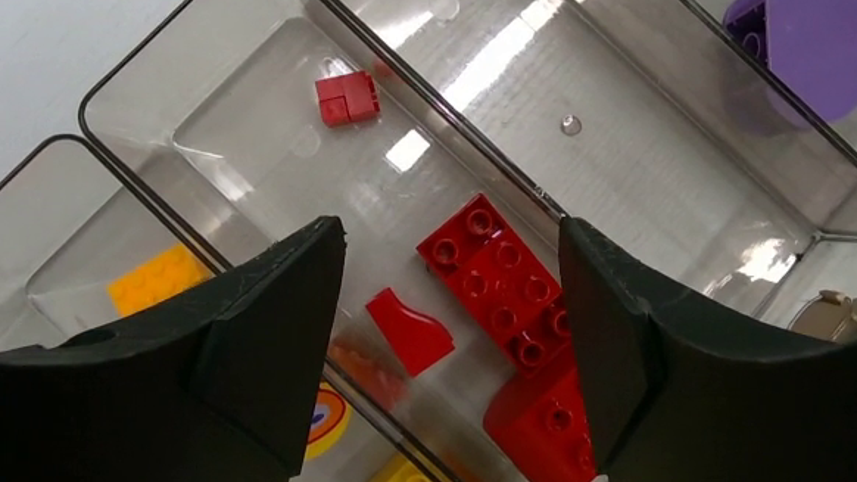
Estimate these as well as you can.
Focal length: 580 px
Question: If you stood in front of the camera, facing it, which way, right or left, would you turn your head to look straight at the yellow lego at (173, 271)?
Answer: right

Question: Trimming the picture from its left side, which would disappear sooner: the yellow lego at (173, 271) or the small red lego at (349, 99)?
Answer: the yellow lego

